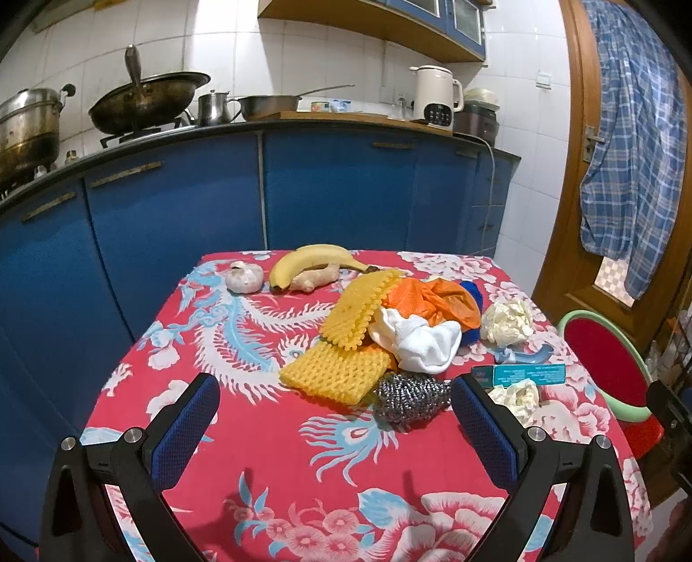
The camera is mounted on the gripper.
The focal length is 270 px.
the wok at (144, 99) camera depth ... 40.1 centimeters.
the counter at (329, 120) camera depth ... 54.1 centimeters.
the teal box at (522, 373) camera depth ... 19.1 centimeters.
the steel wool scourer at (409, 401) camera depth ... 18.5 centimeters.
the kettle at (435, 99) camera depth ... 84.3 centimeters.
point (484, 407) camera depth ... 7.9 centimeters.
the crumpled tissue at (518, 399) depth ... 17.5 centimeters.
